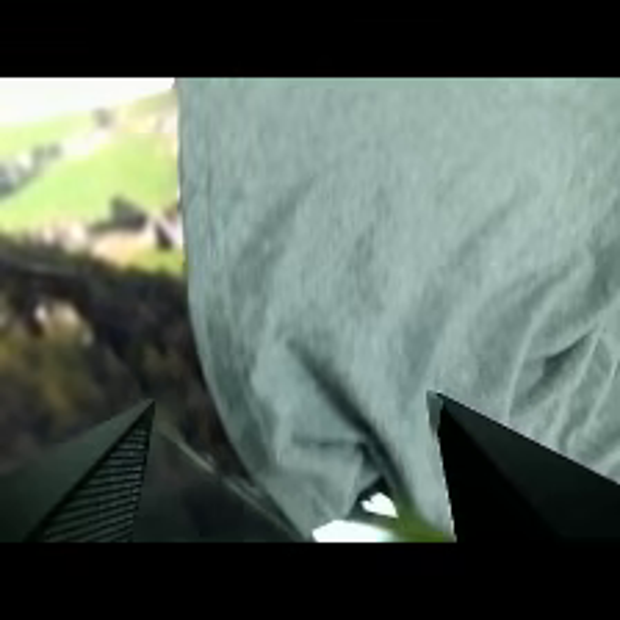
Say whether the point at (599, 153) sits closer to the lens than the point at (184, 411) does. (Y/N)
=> N
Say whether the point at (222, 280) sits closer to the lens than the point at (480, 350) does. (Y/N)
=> Y
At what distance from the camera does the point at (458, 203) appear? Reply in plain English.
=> It's about 40.2 centimeters away.
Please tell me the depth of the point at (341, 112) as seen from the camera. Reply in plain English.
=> About 35.9 centimeters from the camera.
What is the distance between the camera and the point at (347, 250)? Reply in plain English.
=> I'd say 36.8 centimeters.
